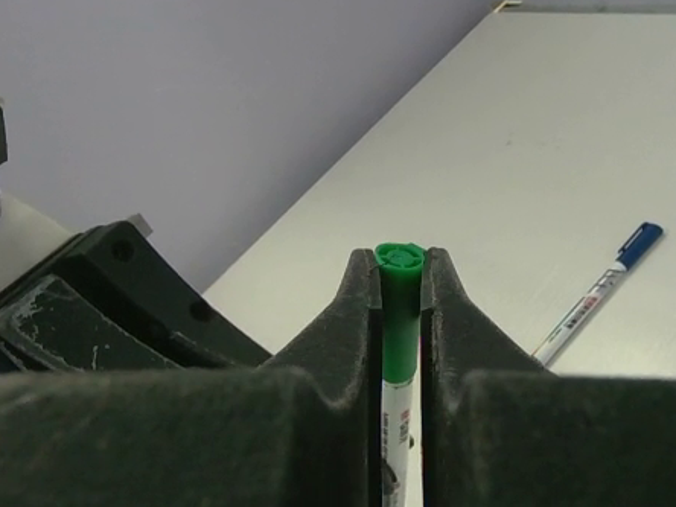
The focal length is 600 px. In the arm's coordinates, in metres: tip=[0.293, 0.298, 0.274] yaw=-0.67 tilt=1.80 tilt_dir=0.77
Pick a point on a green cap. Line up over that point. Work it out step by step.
Green cap: pixel (399, 259)
Going straight down, the gripper lands: below the image
Error right in the image ≈ 0.005 m
Error up in the image ≈ -0.011 m (as if seen from straight overhead; perspective puts the point's pixel above the landing spot)
Image right, in the arm's axes = (cos(yaw), sin(yaw)) = (cos(-0.67), sin(-0.67)) = (0.784, -0.621)
Image up, in the arm's axes = (-sin(yaw), cos(yaw)) = (0.621, 0.784)
Move = error right × image right + error up × image up = 0.005 × (0.784, -0.621) + (-0.011) × (0.621, 0.784) = (-0.003, -0.012) m
Target = tip + move = (0.293, 0.298) + (-0.003, -0.012) = (0.290, 0.286) m
Length of the move = √((-0.003)² + (-0.012)²) = 0.012 m
Lined up already (within 0.02 m)? 0.012 < 0.02, so yes
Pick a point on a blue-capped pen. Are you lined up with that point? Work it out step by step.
Blue-capped pen: pixel (635, 247)
Going straight down, the gripper lands: below the image
Error right in the image ≈ 0.053 m
Error up in the image ≈ 0.214 m
Image right, in the arm's axes = (cos(yaw), sin(yaw)) = (cos(-0.67), sin(-0.67)) = (0.784, -0.621)
Image up, in the arm's axes = (-sin(yaw), cos(yaw)) = (0.621, 0.784)
Move = error right × image right + error up × image up = 0.053 × (0.784, -0.621) + 0.214 × (0.621, 0.784) = (0.174, 0.135) m
Target = tip + move = (0.293, 0.298) + (0.174, 0.135) = (0.467, 0.433) m
Length of the move = √(0.174² + 0.135²) = 0.220 m
Lined up (within 0.02 m)? 0.220 ≥ 0.02, so no
